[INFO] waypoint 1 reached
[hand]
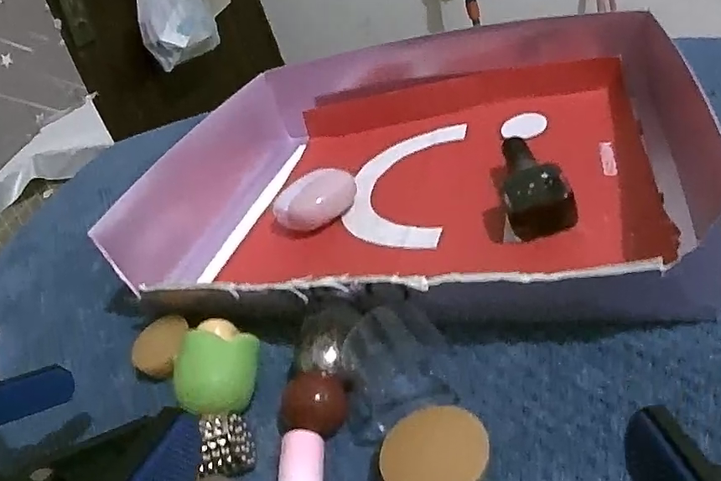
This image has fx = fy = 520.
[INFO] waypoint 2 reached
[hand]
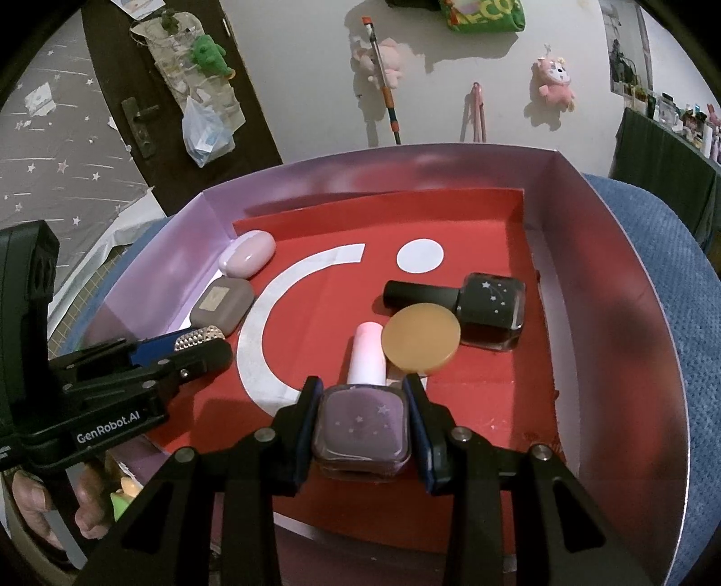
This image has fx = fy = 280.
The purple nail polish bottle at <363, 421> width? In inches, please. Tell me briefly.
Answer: My estimate is 1.3 in.
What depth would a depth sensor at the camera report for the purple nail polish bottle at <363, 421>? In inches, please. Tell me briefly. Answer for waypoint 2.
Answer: 3.7 in, roughly.
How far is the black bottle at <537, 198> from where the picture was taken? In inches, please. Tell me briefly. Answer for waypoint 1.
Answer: About 9.6 in from the camera.
